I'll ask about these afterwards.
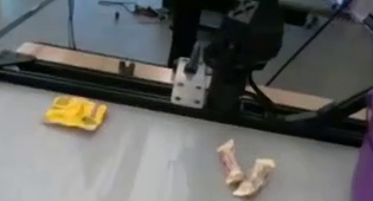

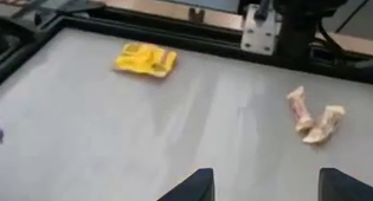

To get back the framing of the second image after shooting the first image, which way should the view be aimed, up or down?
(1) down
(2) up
1
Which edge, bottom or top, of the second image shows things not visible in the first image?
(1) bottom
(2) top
1
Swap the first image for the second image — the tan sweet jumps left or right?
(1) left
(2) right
2
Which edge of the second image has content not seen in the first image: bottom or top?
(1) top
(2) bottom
2
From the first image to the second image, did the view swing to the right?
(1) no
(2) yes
1
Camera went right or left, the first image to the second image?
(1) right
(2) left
2
